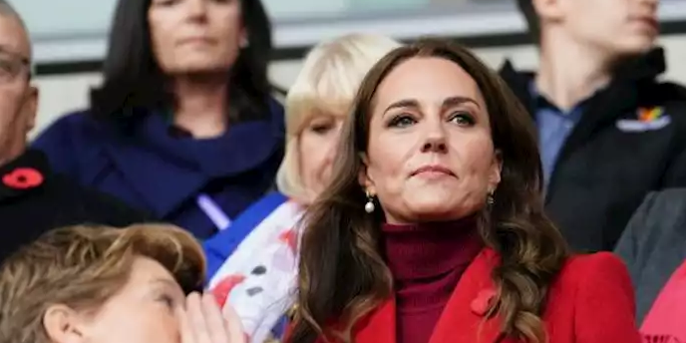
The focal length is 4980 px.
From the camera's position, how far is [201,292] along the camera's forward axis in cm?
886

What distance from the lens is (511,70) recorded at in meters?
12.0

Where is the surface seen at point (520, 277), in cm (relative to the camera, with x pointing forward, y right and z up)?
(777, 28, -17)

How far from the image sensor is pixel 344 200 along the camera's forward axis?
326 inches

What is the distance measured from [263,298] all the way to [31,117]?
66.6 inches

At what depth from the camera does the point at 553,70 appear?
12.1m

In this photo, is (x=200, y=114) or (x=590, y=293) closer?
(x=590, y=293)

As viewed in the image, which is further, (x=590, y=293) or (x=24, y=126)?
(x=24, y=126)

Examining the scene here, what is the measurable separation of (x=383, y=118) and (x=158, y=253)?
0.74 metres

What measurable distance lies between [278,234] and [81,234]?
1582mm

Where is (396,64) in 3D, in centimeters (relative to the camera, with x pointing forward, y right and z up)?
(834, 9, 18)

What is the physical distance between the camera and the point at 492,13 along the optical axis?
14.9 m

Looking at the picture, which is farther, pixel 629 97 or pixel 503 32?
pixel 503 32

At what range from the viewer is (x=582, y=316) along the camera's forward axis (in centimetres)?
768

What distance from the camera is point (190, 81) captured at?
1204 cm

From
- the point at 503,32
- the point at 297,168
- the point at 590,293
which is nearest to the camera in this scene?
the point at 590,293

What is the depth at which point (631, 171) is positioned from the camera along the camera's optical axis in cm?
1120

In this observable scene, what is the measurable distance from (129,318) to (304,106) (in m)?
2.19

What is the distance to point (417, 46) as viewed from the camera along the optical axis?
27.6 ft

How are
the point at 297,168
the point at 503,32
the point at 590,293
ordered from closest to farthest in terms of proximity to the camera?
the point at 590,293, the point at 297,168, the point at 503,32

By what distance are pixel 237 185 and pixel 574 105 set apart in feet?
2.77

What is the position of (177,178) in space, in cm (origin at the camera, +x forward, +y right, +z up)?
(1157, -38, -2)

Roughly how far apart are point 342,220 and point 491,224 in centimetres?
31
